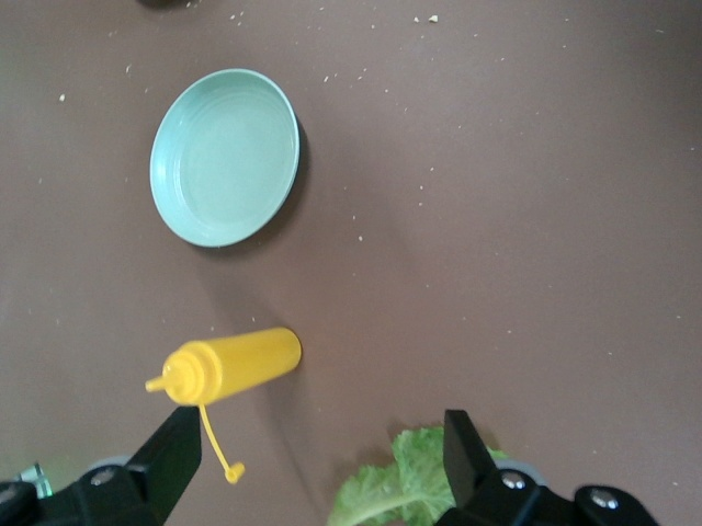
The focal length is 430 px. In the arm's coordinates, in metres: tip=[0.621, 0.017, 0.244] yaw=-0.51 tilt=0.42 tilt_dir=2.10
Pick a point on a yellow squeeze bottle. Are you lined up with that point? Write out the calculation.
Yellow squeeze bottle: at (205, 372)
Going straight down, the gripper lands at: (435, 351)
Offset right in the image ≈ -0.141 m
Offset up in the image ≈ -0.003 m
Image right, in the arm's axes = (cos(yaw), sin(yaw)) = (cos(-0.51), sin(-0.51)) = (0.873, -0.488)
Image up, in the arm's axes = (-sin(yaw), cos(yaw)) = (0.488, 0.873)
Move = offset right × image right + offset up × image up = -0.141 × (0.873, -0.488) + (-0.003) × (0.488, 0.873) = (-0.125, 0.066) m
Goal = tip + move = (0.621, 0.017) + (-0.125, 0.066) = (0.496, 0.083) m
Distance to move = √((-0.125)² + 0.066²) = 0.141 m
Lined up (within 0.02 m)? 0.141 ≥ 0.02, so no
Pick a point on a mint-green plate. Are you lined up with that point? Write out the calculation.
Mint-green plate: at (225, 153)
Going straight down, the gripper lands at: (435, 351)
Offset right in the image ≈ -0.234 m
Offset up in the image ≈ 0.218 m
Image right, in the arm's axes = (cos(yaw), sin(yaw)) = (cos(-0.51), sin(-0.51)) = (0.873, -0.488)
Image up, in the arm's axes = (-sin(yaw), cos(yaw)) = (0.488, 0.873)
Move = offset right × image right + offset up × image up = -0.234 × (0.873, -0.488) + 0.218 × (0.488, 0.873) = (-0.098, 0.305) m
Goal = tip + move = (0.621, 0.017) + (-0.098, 0.305) = (0.523, 0.322) m
Distance to move = √((-0.098)² + 0.305²) = 0.320 m
Lined up (within 0.02 m)? 0.320 ≥ 0.02, so no
